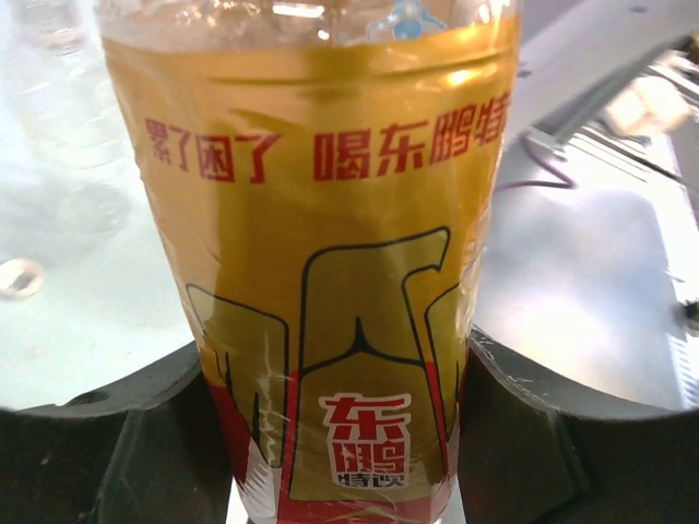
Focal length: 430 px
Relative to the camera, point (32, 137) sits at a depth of 40.5 centimeters.
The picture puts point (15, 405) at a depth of 30.6 centimeters.
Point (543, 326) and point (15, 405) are 52.3 centimeters apart.
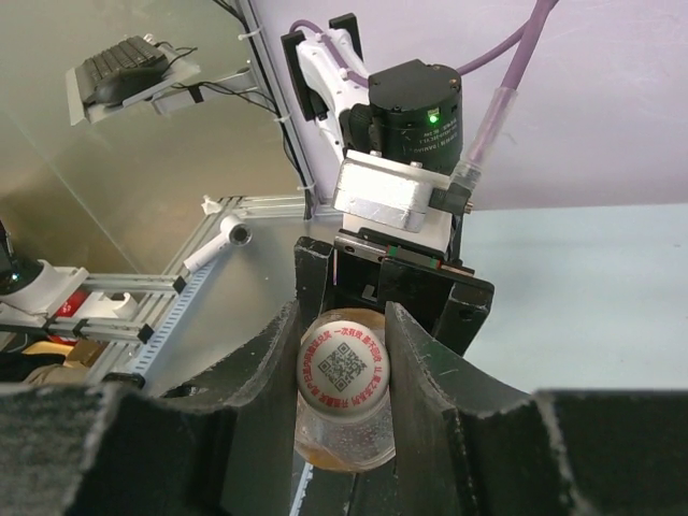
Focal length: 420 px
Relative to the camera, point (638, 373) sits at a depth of 51.7 centimeters.
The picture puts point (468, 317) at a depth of 23.1 centimeters.
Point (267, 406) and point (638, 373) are 59.6 centimeters apart.
